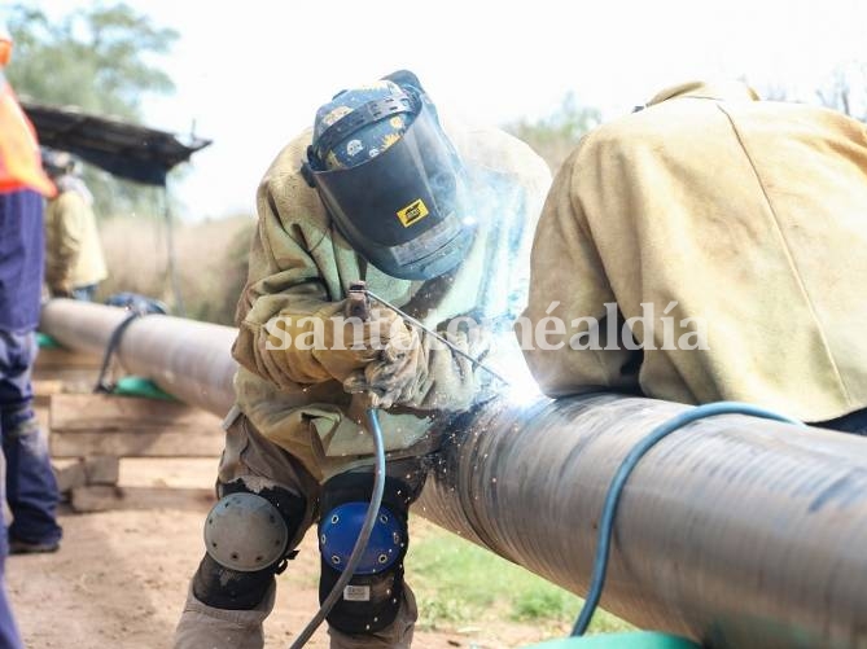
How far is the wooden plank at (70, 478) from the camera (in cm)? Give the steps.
Endpoints: (64, 460), (64, 492)
Real size ≈ 18.8 cm
Size in the image = 492 - 460 = 32 px
Focal length ≈ 1150 px
Depth = focal length · real size / size in the image = 1150 · 18.8 / 32 = 675.6 cm
